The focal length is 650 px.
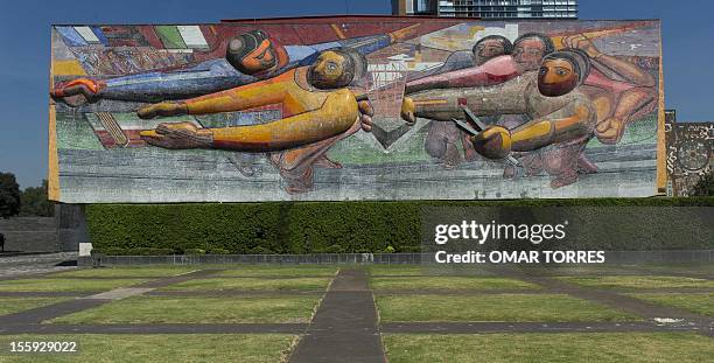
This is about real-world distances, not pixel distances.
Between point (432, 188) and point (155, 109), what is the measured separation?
1746cm

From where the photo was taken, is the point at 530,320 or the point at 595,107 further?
the point at 595,107

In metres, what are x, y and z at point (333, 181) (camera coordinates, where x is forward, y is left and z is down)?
(39.50, 1.46, 0.00)

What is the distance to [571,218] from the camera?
3381cm

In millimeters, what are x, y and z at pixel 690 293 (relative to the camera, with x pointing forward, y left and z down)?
(16250, -8341, 2805)

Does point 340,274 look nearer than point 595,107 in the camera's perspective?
Yes

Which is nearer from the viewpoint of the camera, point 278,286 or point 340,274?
point 278,286

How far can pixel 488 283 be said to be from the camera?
19.5m

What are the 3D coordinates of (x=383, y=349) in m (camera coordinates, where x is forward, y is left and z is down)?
(9.10, -0.37, 2.36)

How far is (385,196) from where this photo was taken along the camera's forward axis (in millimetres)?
39750

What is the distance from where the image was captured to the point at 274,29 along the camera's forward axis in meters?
40.1

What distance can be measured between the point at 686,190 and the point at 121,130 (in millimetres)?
49563

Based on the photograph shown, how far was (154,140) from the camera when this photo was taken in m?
39.4

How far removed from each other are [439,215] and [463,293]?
18655 millimetres

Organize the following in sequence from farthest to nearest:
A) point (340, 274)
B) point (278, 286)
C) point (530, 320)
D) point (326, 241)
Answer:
point (326, 241) → point (340, 274) → point (278, 286) → point (530, 320)

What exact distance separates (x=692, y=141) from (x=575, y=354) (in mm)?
59239

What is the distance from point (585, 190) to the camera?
130 feet

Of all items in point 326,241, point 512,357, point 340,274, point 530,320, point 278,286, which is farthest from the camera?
point 326,241

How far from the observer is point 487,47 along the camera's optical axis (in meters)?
40.0

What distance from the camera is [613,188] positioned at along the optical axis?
3988cm

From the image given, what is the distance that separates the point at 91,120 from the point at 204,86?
7.18 meters

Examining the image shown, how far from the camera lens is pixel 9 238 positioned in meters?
61.5

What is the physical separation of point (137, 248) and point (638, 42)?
1275 inches
